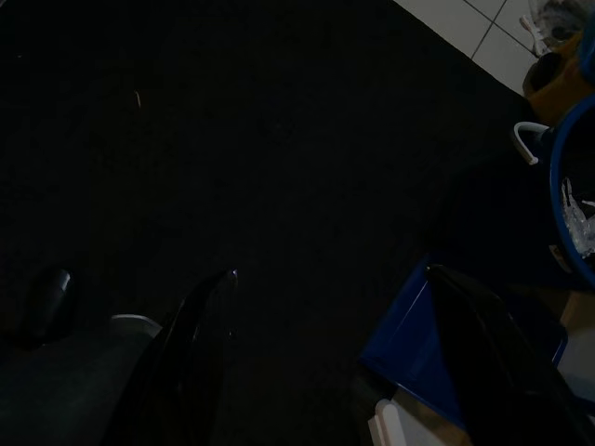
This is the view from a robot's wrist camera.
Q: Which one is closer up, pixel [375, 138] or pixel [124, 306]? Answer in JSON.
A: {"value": "pixel [124, 306]"}
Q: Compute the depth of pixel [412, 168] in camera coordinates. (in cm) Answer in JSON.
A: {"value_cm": 70.3}
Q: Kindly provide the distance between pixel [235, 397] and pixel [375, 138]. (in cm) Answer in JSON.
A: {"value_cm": 50.3}
